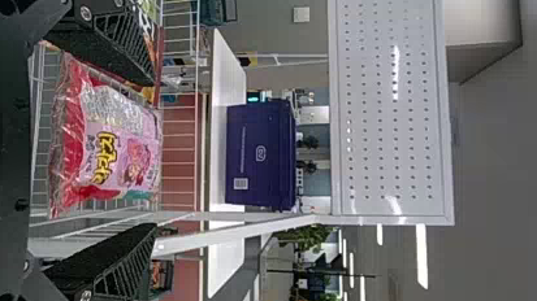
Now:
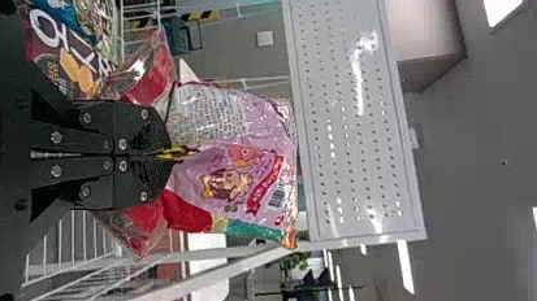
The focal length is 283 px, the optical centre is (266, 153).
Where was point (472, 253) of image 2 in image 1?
[497, 257]
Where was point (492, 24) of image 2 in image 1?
out of view
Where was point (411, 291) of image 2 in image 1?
[424, 286]
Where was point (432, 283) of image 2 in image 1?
[448, 281]
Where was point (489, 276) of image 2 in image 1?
[512, 283]
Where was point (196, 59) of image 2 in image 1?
[231, 31]
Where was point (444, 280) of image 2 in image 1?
[461, 280]
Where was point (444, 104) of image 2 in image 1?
[487, 98]
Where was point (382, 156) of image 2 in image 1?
[416, 137]
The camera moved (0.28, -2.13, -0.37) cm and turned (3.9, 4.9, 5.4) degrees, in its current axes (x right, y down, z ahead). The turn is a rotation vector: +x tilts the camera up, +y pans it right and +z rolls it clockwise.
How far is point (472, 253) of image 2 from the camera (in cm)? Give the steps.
Match in image 1: (497, 257)
Lens distortion: small
With the camera's turn undone = (497, 257) rotated by (-3.9, -4.9, -5.4) degrees = (473, 251)
Disparity in y = 251 - 253 = -2 px, too small to triangulate
Depth ≈ 235.7 cm
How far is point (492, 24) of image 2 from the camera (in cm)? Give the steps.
Match in image 1: out of view, so can't triangulate
Depth ≈ 188.9 cm
